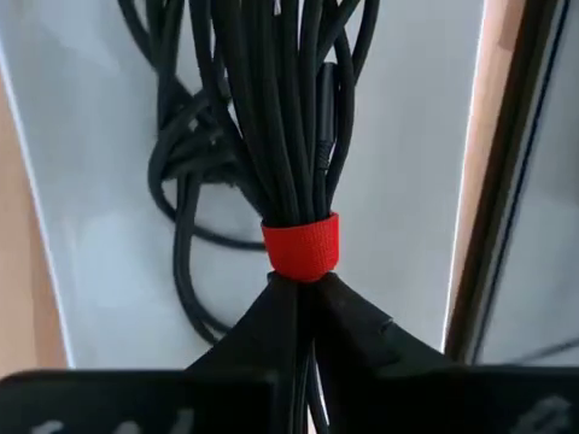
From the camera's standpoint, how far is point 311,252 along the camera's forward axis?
9.6 cm

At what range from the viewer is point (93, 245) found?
0.160 meters

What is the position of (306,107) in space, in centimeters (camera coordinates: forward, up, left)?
(9.9, 2.7, -0.4)

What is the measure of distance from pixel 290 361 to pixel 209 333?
0.133 meters

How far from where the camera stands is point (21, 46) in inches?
5.22

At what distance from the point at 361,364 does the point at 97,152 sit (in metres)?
0.136

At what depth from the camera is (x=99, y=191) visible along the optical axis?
15.7 centimetres

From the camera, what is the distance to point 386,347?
6.5 centimetres

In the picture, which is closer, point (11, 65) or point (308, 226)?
point (308, 226)

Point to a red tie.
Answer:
(300,246)

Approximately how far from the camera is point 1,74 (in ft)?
0.438

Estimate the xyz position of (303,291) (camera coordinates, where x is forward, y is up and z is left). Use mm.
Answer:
(96, -18, -3)

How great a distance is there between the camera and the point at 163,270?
176 millimetres

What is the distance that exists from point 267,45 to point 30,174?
11.1 cm

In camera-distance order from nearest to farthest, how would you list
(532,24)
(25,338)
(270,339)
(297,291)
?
(270,339) → (297,291) → (25,338) → (532,24)

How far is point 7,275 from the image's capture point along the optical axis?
0.500 feet

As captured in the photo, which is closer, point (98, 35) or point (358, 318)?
point (358, 318)
